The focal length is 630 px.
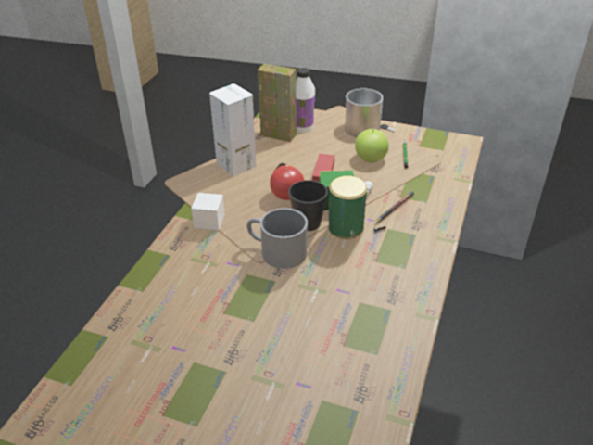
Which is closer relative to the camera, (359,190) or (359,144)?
(359,190)

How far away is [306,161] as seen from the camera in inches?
59.39

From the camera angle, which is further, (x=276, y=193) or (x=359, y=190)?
(x=276, y=193)

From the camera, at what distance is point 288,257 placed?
3.939 ft

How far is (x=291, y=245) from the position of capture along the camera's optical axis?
1183 millimetres

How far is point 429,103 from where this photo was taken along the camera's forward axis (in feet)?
7.500

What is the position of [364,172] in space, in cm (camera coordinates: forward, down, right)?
(147.1, -11.6, 15.9)

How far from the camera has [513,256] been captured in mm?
2563

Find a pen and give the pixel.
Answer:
(394, 207)

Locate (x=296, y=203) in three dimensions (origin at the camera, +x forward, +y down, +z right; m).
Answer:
(1.256, -0.038, 0.001)

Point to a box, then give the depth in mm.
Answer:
[233,129], 1388 mm

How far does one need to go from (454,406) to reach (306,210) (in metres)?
1.095

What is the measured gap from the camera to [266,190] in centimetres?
141.8

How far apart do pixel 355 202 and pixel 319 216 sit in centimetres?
9.6

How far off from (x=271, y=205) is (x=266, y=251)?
189 mm

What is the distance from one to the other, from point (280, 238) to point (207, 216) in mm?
198

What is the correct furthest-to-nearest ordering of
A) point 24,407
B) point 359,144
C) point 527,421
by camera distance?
point 527,421 → point 359,144 → point 24,407

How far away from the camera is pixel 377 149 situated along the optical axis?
1456 millimetres

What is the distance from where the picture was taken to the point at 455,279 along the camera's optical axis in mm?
2479

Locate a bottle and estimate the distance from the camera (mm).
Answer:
(305, 101), 1556 mm

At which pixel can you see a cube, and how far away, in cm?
(208, 211), 128.2 cm
